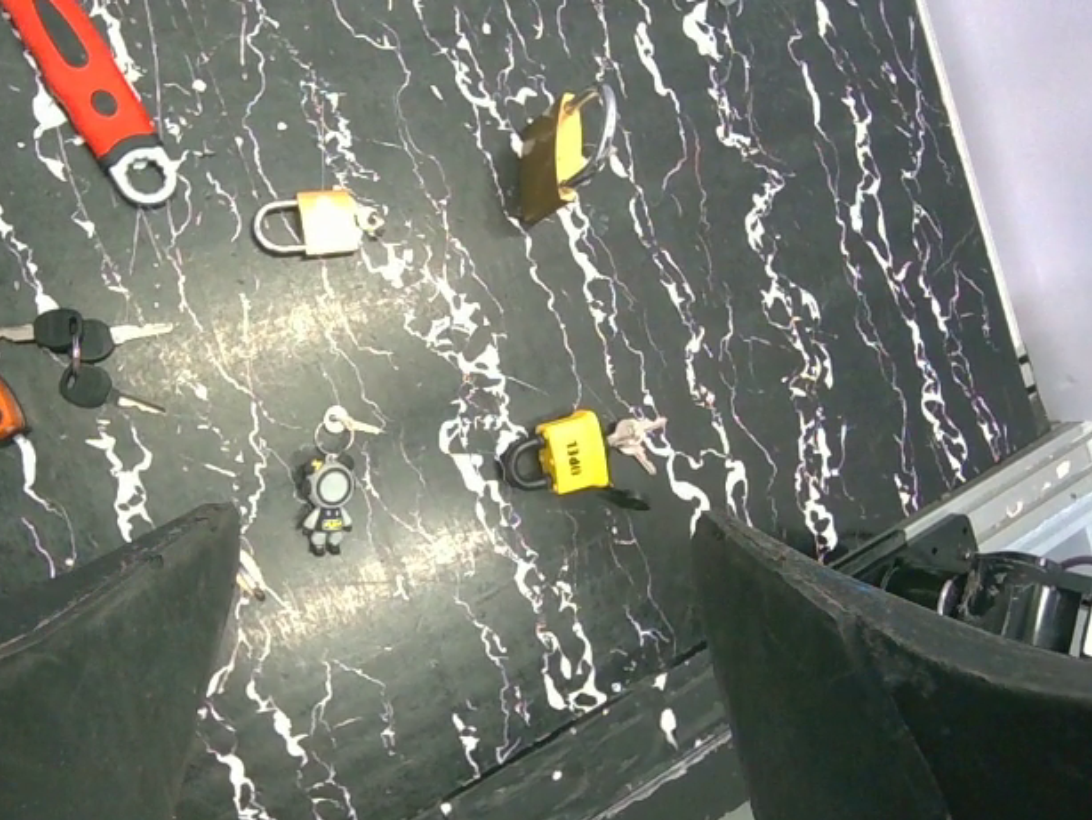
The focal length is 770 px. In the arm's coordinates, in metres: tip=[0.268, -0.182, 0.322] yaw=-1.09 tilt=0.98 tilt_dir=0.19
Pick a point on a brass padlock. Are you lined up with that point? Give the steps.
Brass padlock: at (557, 168)
Spot straight below the gripper: (255, 485)
Error right in the image ~ 0.166 m
Error up in the image ~ 0.188 m
Image right, in the arm's axes = (cos(yaw), sin(yaw)) = (cos(-1.09), sin(-1.09)) = (0.462, -0.887)
Image up, in the arm's axes = (-sin(yaw), cos(yaw)) = (0.887, 0.462)
Move = error right * image right + error up * image up = 0.166 * (0.462, -0.887) + 0.188 * (0.887, 0.462) = (0.243, -0.060) m
Target = tip + move = (0.268, -0.182) + (0.243, -0.060) = (0.511, -0.242) m
Length of the move = sqrt(0.243**2 + (-0.060)**2) = 0.250 m
Lined up (within 0.02 m)? 0.250 >= 0.02, so no
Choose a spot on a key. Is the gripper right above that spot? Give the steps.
Key: at (86, 390)
Spot straight below the gripper: (255, 485)
Error right in the image ~ -0.088 m
Error up in the image ~ 0.050 m
Image right, in the arm's axes = (cos(yaw), sin(yaw)) = (cos(-1.09), sin(-1.09)) = (0.462, -0.887)
Image up, in the arm's axes = (-sin(yaw), cos(yaw)) = (0.887, 0.462)
Move = error right * image right + error up * image up = -0.088 * (0.462, -0.887) + 0.050 * (0.887, 0.462) = (0.004, 0.101) m
Target = tip + move = (0.268, -0.182) + (0.004, 0.101) = (0.272, -0.081) m
Length of the move = sqrt(0.004**2 + 0.101**2) = 0.101 m
Lined up (within 0.02 m)? 0.101 >= 0.02, so no
